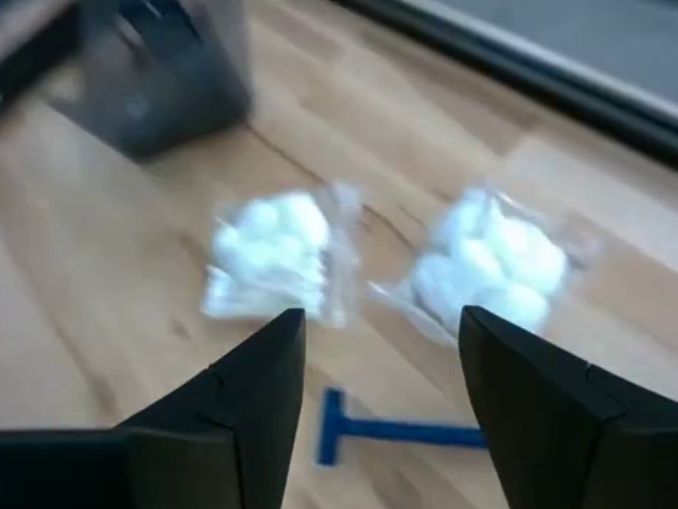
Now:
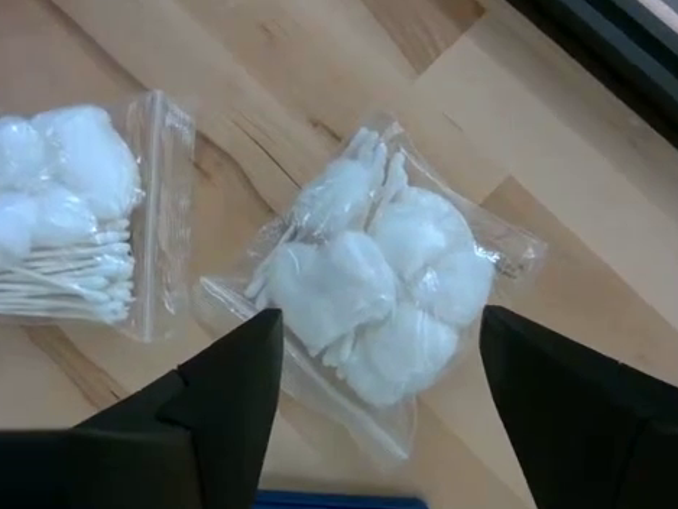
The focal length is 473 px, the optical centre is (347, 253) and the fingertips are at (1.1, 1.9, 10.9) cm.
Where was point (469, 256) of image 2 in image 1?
[547, 249]
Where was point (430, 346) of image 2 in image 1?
[526, 304]
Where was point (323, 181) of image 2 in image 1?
[447, 219]
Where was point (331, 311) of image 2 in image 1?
[457, 288]
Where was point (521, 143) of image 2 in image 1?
[578, 189]
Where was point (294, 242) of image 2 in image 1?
[428, 255]
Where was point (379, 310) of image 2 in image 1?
[489, 283]
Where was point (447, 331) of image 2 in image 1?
[536, 294]
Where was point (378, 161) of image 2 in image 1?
[481, 202]
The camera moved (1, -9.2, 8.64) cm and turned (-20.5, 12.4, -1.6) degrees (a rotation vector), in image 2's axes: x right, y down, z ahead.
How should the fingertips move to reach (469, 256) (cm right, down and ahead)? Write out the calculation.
Match in image 1: (547, 249)
Lens distortion: small
Corrected for the turn = (547, 249) rotated by (20.5, -12.4, 1.6) degrees = (445, 82)
Shift in y = 82 - 256 = -174 px
Pixels from centre = 82 - 253 = -171 px
Depth = (focal length * move down - pixels from centre * move ahead) / shift = (473 * (-9.2) - (-171) * 8.64) / (-174) = (-4351.6 - (-1477.44)) / (-174) = -2874.16 / (-174) = 16.5 cm
Right of the camera = (x - centre x) * depth / focal length = (469 - 347) * 16.5 / 473 = 4.3 cm
Down from the camera = (y - centre y) * depth / focal length = (256 - 253) * 16.5 / 473 = 0.1 cm
From the fingertips = (right, down, depth) - fingertips = (4.3, 0.1, 16.5) - (1.1, 1.9, 10.9) = (3.2, -1.8, 5.6) cm
Would the fingertips close on that exact spot? no
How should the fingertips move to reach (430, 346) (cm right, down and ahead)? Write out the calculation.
Match in image 1: (526, 304)
Lens distortion: small
Corrected for the turn = (526, 304) rotated by (20.5, -12.4, 1.6) degrees = (419, 137)
Shift in y = 137 - 346 = -209 px
Pixels from centre = 137 - 253 = -116 px
Depth = (focal length * move down - pixels from centre * move ahead) / shift = (473 * (-9.2) - (-116) * 8.64) / (-209) = (-4351.6 - (-1002.24)) / (-209) = -3349.36 / (-209) = 16.0 cm
Right of the camera = (x - centre x) * depth / focal length = (430 - 347) * 16.0 / 473 = 2.8 cm
Down from the camera = (y - centre y) * depth / focal length = (346 - 253) * 16.0 / 473 = 3.1 cm
From the fingertips = (right, down, depth) - fingertips = (2.8, 3.1, 16.0) - (1.1, 1.9, 10.9) = (1.7, 1.2, 5.1) cm
Would the fingertips close on that exact spot? no
